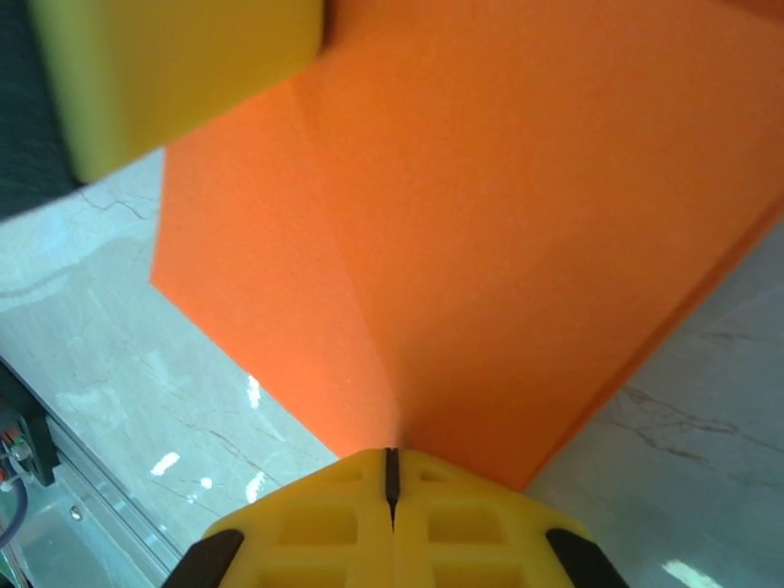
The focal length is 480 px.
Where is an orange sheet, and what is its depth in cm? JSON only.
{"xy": [442, 238], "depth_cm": 7.2}
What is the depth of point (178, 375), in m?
0.145
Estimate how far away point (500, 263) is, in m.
0.068
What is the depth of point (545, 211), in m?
0.061
